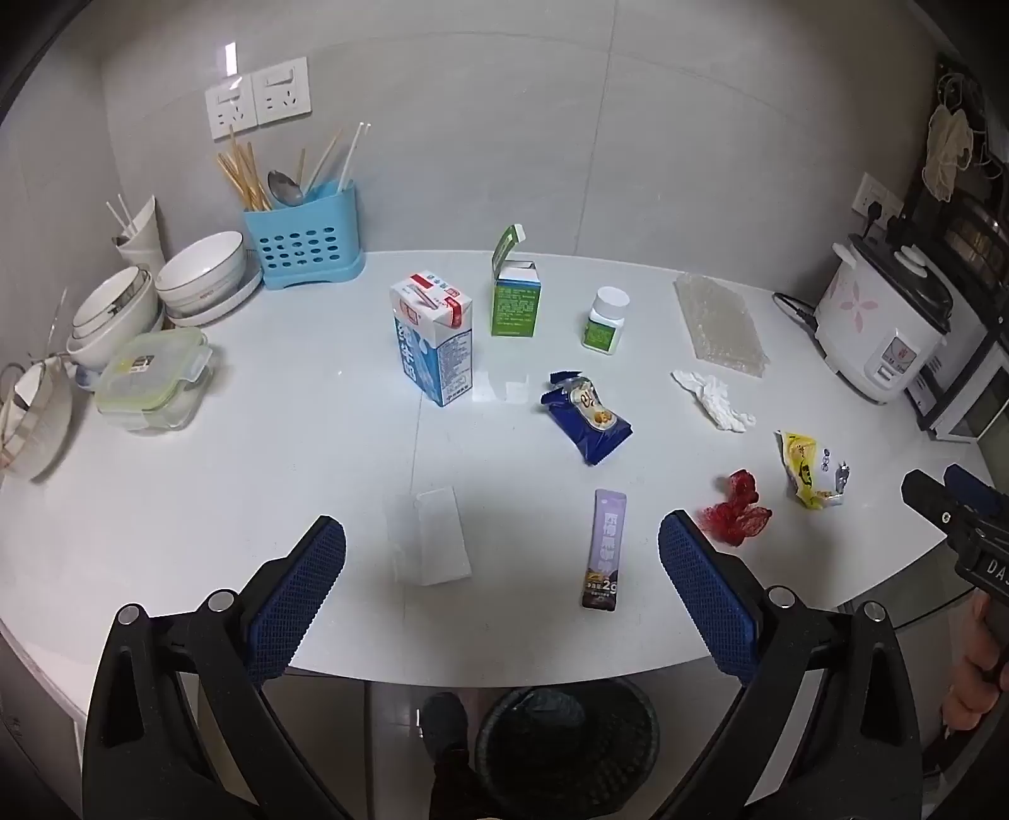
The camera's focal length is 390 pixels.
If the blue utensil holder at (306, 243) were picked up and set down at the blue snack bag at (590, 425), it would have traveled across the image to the right.
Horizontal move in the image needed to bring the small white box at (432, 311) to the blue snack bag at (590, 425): right.
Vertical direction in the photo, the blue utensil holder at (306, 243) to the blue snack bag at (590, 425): down.
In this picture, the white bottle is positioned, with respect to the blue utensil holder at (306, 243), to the right.
